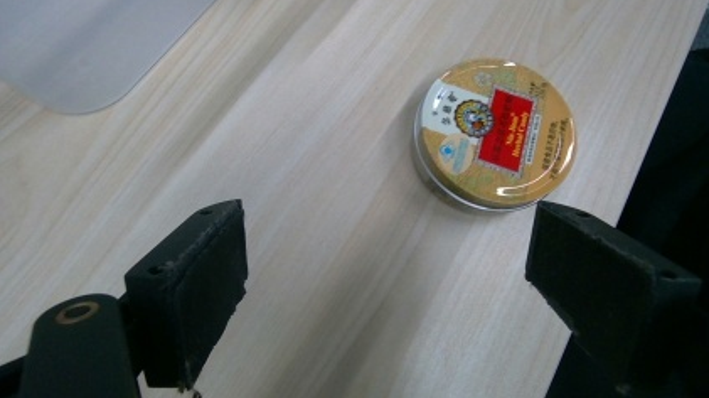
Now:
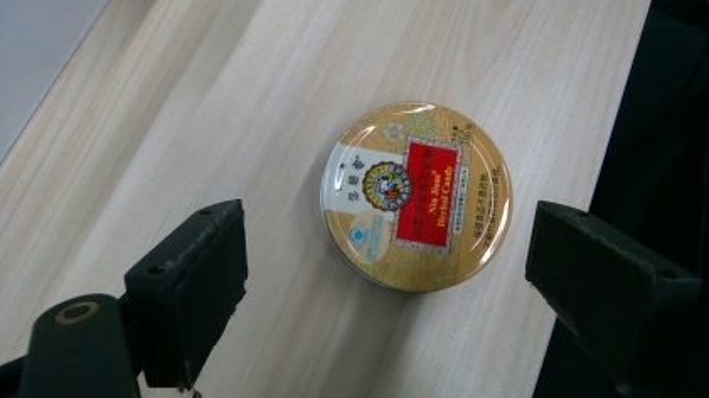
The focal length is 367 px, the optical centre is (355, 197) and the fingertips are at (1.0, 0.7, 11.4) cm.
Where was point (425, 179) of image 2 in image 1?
[505, 118]
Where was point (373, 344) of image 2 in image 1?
[439, 257]
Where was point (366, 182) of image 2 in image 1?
[457, 113]
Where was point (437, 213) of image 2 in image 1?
[512, 145]
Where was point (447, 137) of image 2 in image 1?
[525, 90]
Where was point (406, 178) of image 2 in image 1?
[490, 115]
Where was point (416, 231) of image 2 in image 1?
[495, 156]
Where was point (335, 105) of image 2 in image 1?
[427, 64]
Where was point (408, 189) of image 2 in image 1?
[490, 123]
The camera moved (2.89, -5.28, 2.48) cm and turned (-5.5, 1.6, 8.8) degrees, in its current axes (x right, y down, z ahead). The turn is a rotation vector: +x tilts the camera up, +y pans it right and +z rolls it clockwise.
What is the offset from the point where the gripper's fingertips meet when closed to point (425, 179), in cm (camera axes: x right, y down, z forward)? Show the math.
In image 1: (505, 118)
Lens distortion: small
Corrected for the turn = (505, 118) rotated by (5.5, -1.6, -8.8) degrees = (481, 60)
Parallax in y = 60 - 179 = -119 px
Pixels from centre = 60 - 197 = -137 px
Depth = (focal length × move down - pixels from centre × move ahead) / parallax = (367 × (-5.28) - (-137) × 2.48) / (-119) = (-1937.76 - (-339.76)) / (-119) = -1598 / (-119) = 13.4 cm
Right of the camera = (x - centre x) × depth / focal length = (425 - 355) × 13.4 / 367 = 2.6 cm
Down from the camera = (y - centre y) × depth / focal length = (179 - 197) × 13.4 / 367 = -0.7 cm
From the fingertips = (right, down, depth) - fingertips = (2.6, -0.7, 13.4) - (1.0, 0.7, 11.4) = (1.6, -1.4, 2.0) cm
Between the fingers? no
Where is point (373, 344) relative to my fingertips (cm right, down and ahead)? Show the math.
In image 1: (439, 257)
Lens distortion: small
Corrected for the turn = (439, 257) rotated by (5.5, -1.6, -8.8) degrees = (433, 209)
Parallax in y = 209 - 344 = -135 px
Pixels from centre = 209 - 197 = 12 px
Depth = (focal length × move down - pixels from centre × move ahead) / parallax = (367 × (-5.28) - 12 × 2.48) / (-135) = (-1937.76 - 29.76) / (-135) = -1967.52 / (-135) = 14.6 cm
Right of the camera = (x - centre x) × depth / focal length = (373 - 355) × 14.6 / 367 = 0.7 cm
Down from the camera = (y - centre y) × depth / focal length = (344 - 197) × 14.6 / 367 = 5.8 cm
From the fingertips = (right, down, depth) - fingertips = (0.7, 5.8, 14.6) - (1.0, 0.7, 11.4) = (-0.3, 5.1, 3.2) cm
Between the fingers? no
